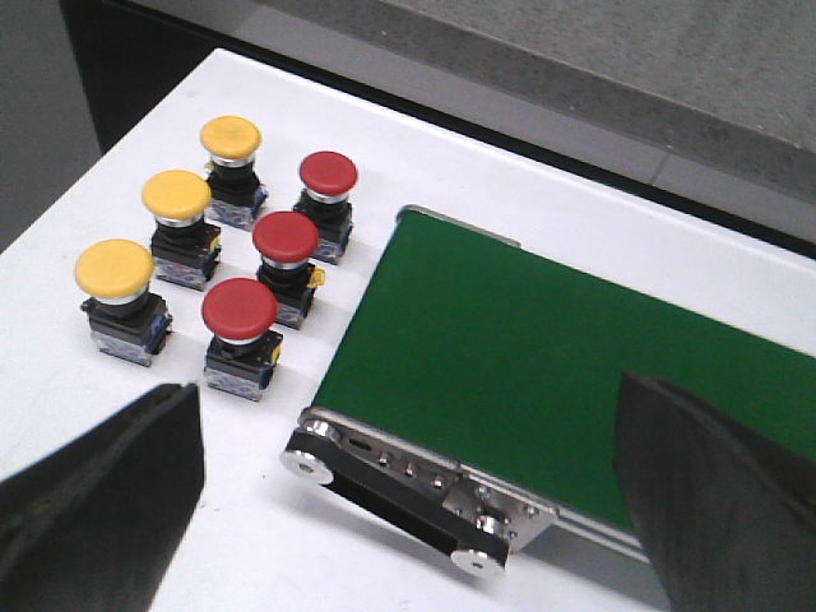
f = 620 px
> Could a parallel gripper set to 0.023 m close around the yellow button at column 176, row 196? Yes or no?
no
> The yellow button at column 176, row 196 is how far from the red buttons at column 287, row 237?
0.069 m
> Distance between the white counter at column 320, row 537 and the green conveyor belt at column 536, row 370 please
0.146 m
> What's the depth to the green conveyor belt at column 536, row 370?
0.341 m
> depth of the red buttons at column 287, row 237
0.359 m
